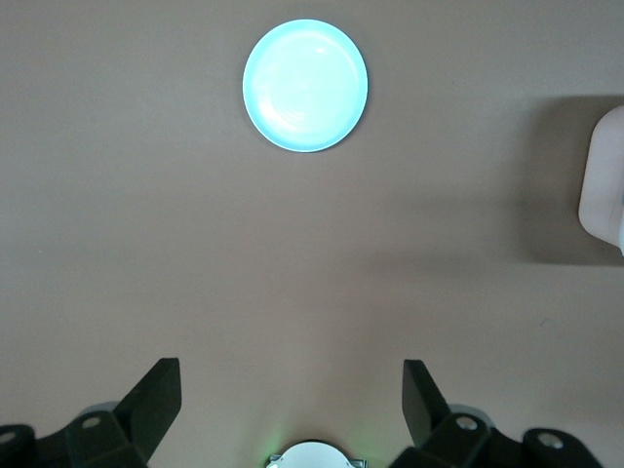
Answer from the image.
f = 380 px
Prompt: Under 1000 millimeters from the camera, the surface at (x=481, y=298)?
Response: Yes.

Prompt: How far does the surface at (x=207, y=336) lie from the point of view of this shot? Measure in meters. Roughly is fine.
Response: 0.68 meters.

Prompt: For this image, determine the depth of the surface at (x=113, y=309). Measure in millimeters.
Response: 681 millimeters.

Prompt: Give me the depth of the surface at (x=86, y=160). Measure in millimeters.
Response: 621 millimeters.

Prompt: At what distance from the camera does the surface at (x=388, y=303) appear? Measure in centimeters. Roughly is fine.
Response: 64 centimeters.

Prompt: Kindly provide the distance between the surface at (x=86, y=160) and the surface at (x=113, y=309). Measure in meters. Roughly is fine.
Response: 0.27 meters.

